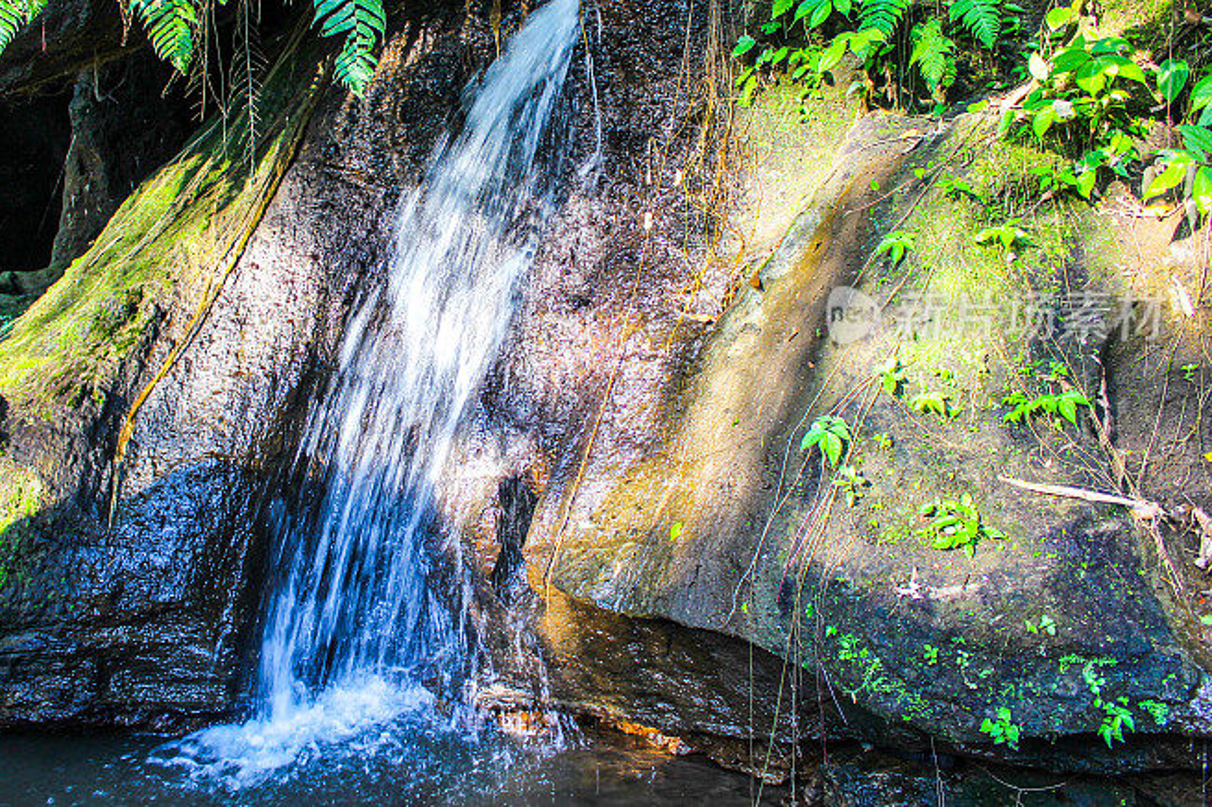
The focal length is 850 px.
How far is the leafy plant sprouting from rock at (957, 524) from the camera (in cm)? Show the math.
Opposite edges: (928, 504), (973, 555)
Actual size ≈ 20.0 cm
Apparent size = sqrt((973 - 928)^2 + (555 - 504)^2) = 68 px
Depth = focal length * actual size / apparent size = 850 * 20.0 / 68 = 250.0 cm
